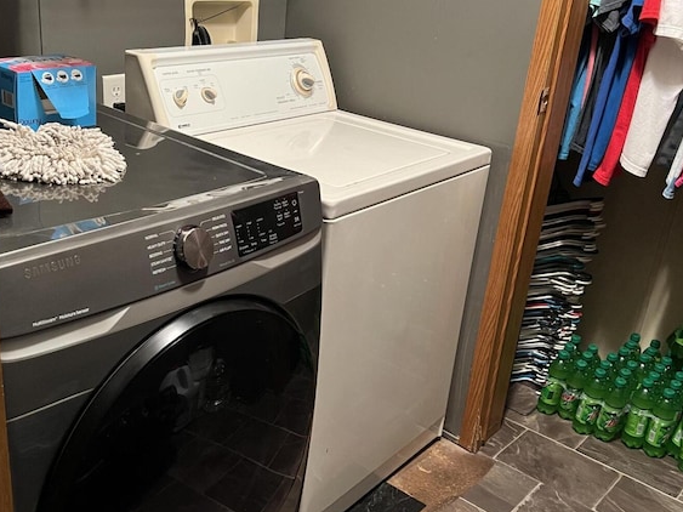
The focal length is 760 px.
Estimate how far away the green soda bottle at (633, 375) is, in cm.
226.0
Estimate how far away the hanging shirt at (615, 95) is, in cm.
197.7
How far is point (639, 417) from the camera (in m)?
2.174
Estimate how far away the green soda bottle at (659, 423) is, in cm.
214.8
